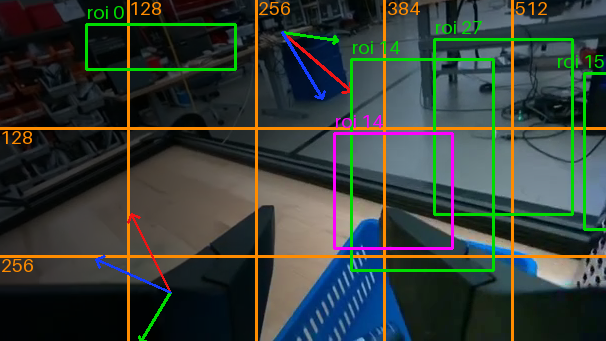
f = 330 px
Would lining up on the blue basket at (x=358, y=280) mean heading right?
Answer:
Yep
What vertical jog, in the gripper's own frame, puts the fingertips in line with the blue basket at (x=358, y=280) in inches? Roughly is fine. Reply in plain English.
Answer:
The blue basket at (x=358, y=280) is 4 inches down.
